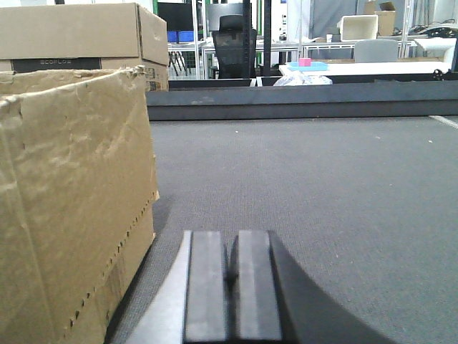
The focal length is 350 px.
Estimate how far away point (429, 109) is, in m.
0.943
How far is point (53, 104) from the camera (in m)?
0.200
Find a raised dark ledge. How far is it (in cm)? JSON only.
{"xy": [300, 107], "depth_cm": 96.3}
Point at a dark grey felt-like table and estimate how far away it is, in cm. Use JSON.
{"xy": [322, 186], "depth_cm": 54.6}
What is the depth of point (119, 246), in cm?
31.3
